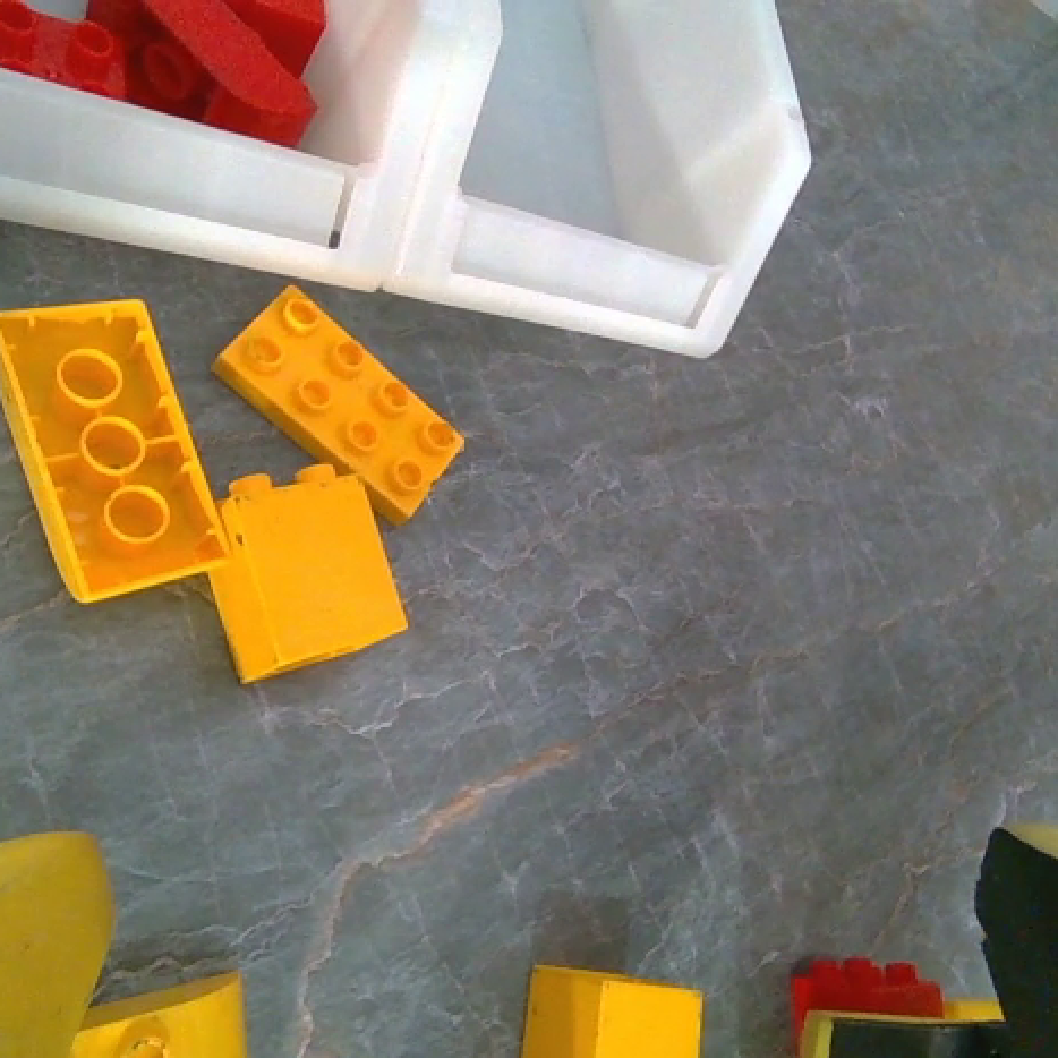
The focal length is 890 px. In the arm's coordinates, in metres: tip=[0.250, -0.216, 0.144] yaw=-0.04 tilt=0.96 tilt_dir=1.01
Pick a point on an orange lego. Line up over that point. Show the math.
Orange lego: at (293, 363)
Going straight down, the gripper lands at: (199, 866)
Offset right in the picture ~ 0.007 m
Offset up in the picture ~ 0.124 m
Picture right, in the arm's axes = (cos(yaw), sin(yaw)) = (cos(-0.04), sin(-0.04)) = (0.999, -0.040)
Picture up, in the arm's axes = (-sin(yaw), cos(yaw)) = (0.040, 0.999)
Move = offset right * picture right + offset up * picture up = 0.007 * (0.999, -0.040) + 0.124 * (0.040, 0.999) = (0.012, 0.124) m
New position = tip + move = (0.250, -0.216) + (0.012, 0.124) = (0.262, -0.092) m
Distance to move = sqrt(0.012**2 + 0.124**2) = 0.125 m
Lined up to begin with (within 0.02 m)? 0.125 >= 0.02, so no
